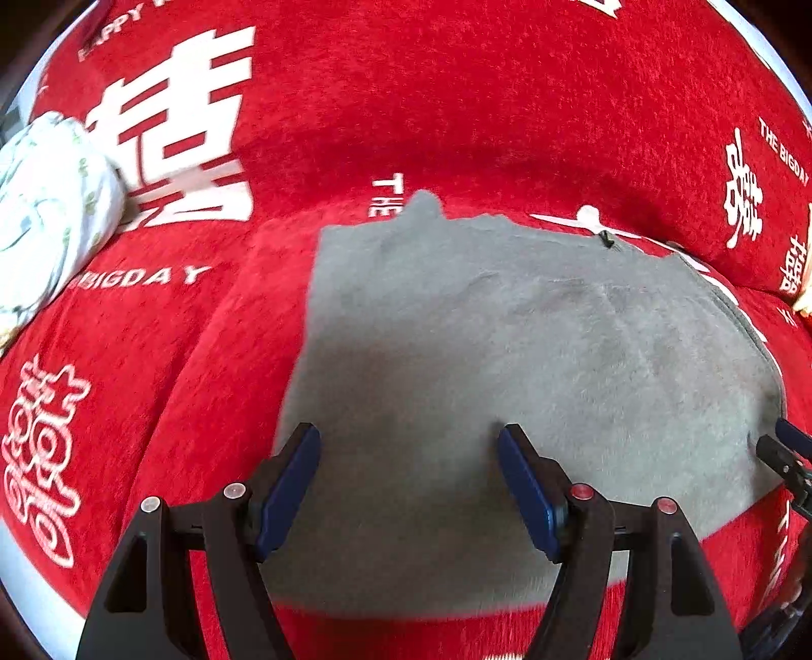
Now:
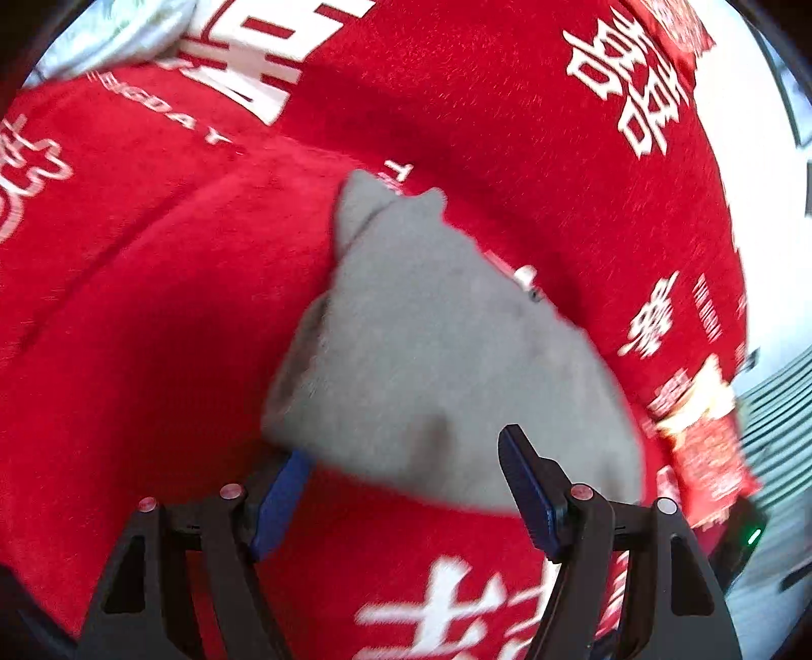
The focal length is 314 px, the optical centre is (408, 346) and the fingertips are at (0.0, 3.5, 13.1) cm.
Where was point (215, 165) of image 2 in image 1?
[204, 300]
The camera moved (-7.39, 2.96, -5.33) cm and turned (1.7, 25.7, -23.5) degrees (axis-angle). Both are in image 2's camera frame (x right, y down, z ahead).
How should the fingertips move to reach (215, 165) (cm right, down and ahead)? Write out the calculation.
In image 1: (204, 300)
Lens distortion: large, but it has little effect on this depth
With the camera's turn undone = (204, 300) rotated by (-1.7, -25.7, 23.5) degrees = (-30, 128)
Disparity in x = -30 - 215 = -245 px
Pixels from centre = -30 - 408 = -438 px
Depth = (focal length * move right - pixels from centre * move ahead) / disparity = (314 * (-7.39) - (-438) * (-5.33)) / (-245) = (-2320.46 - 2334.54) / (-245) = -4655 / (-245) = 19.0 cm
Right of the camera: about -15.9 cm
Down from the camera: about -15.0 cm
Offset = (right, down, depth) - fingertips = (-15.9, -15.0, 19.0) - (0.0, 3.5, 13.1) = (-15.9, -18.5, 5.9) cm
Would the fingertips close on that exact spot? no
